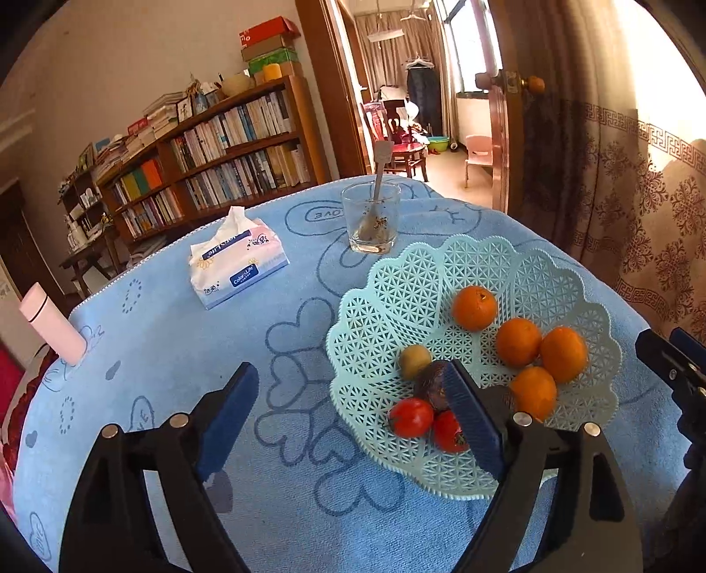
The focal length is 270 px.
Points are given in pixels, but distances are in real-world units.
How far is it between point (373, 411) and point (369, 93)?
181.49 inches

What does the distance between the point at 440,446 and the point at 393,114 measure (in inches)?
123.17

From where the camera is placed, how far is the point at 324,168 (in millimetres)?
1226

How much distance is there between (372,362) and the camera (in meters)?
0.199

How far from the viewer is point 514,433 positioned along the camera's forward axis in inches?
2.50

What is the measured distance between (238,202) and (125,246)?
48.11 inches

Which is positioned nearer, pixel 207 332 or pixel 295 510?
pixel 295 510

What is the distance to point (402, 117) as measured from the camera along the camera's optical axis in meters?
2.509

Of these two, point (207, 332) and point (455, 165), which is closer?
point (207, 332)

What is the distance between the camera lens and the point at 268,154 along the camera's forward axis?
112.3 centimetres

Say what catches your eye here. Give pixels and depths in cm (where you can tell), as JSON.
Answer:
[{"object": "tomato", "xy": [411, 416], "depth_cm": 14.6}, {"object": "glass", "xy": [370, 218]}, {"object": "mint basket", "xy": [441, 282], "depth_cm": 24.1}, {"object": "tissue pack", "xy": [236, 264], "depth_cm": 31.1}]

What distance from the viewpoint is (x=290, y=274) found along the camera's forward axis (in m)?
0.333

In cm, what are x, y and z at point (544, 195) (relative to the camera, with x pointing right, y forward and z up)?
(71.5, 76.7, 34.9)

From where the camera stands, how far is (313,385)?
0.702ft

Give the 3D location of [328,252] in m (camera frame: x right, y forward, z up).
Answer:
(-0.028, 0.355, 0.050)

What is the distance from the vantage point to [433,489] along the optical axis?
9.8 cm

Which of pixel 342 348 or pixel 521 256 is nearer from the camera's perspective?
pixel 342 348

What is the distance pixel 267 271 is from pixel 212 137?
3.947 ft
